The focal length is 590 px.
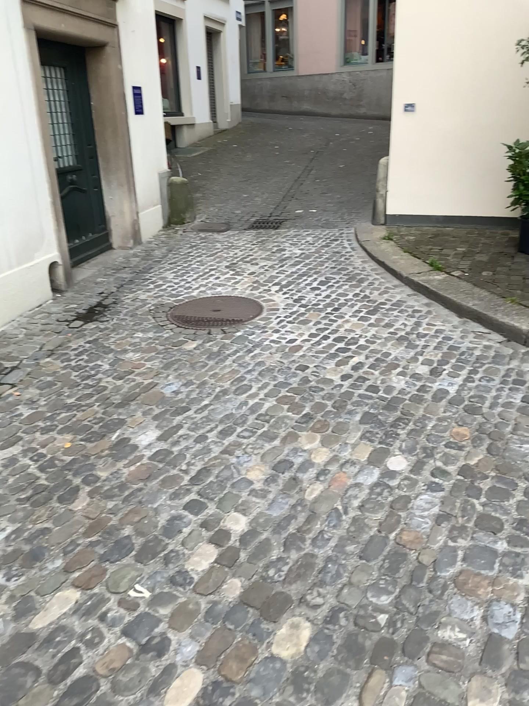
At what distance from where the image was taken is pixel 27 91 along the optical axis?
427 centimetres

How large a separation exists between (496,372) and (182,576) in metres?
2.14

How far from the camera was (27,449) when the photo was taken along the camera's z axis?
2.72 meters

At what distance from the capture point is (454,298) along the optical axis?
14.1 feet

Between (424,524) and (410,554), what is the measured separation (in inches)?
6.7

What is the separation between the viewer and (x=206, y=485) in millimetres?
2402

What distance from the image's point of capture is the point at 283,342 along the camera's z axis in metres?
3.74

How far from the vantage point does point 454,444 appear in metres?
2.61

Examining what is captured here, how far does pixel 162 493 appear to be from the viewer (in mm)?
2365

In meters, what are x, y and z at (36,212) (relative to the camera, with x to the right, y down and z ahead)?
(-1.73, -1.01, 4.46)

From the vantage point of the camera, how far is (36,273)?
4.43 metres

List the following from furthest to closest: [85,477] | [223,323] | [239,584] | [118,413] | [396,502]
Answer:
1. [223,323]
2. [118,413]
3. [85,477]
4. [396,502]
5. [239,584]

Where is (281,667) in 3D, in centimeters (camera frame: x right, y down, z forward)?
(5, 89, 162)

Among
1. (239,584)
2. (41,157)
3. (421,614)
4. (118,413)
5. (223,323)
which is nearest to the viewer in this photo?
(421,614)

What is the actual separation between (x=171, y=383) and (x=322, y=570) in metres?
1.60

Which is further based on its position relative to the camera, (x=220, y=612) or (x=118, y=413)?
(x=118, y=413)

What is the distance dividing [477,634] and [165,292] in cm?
360

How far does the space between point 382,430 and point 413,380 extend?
55 cm

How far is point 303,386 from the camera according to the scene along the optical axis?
3.17 m

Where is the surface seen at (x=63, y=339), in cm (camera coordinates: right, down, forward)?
(-136, -4, 399)

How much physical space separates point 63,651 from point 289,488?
1.00m

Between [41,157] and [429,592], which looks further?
[41,157]

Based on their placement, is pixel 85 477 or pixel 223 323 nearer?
pixel 85 477
